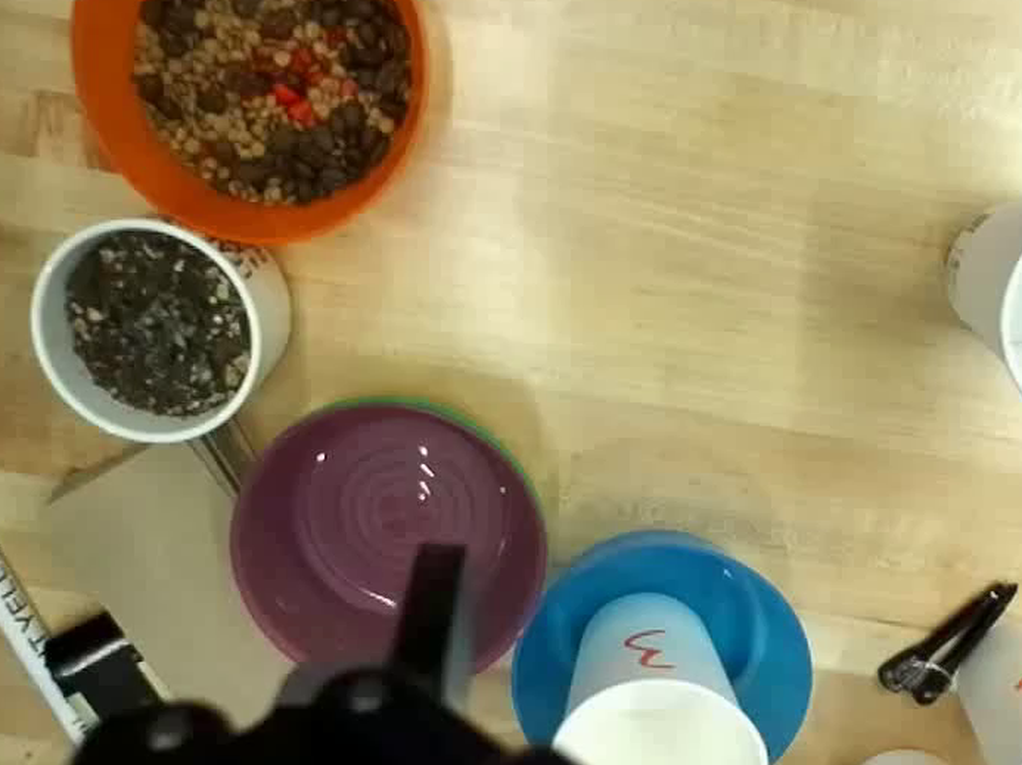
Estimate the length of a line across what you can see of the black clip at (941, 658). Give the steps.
Physical size ≈ 6.1 cm
Opposite edges: (894, 694), (1005, 611)
Size in the image = √((1005 - 894)² + (694 - 611)²) = 139 px
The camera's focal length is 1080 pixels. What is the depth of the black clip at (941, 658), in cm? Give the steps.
Distance from the camera = focal length × physical size / size in the image = 1080 × 6.1 / 139 = 47.4 cm
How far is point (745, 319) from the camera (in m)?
0.437
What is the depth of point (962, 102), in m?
0.410
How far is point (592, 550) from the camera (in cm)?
46.1
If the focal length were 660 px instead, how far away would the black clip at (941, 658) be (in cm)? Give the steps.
Distance from the camera = focal length × physical size / size in the image = 660 × 6.1 / 139 = 29.0 cm
